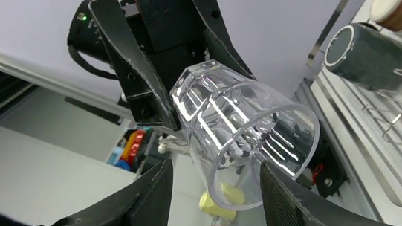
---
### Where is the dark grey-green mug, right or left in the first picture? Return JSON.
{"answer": "right"}

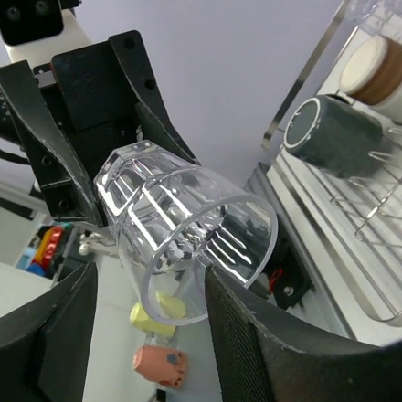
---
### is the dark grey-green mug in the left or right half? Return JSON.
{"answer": "right"}

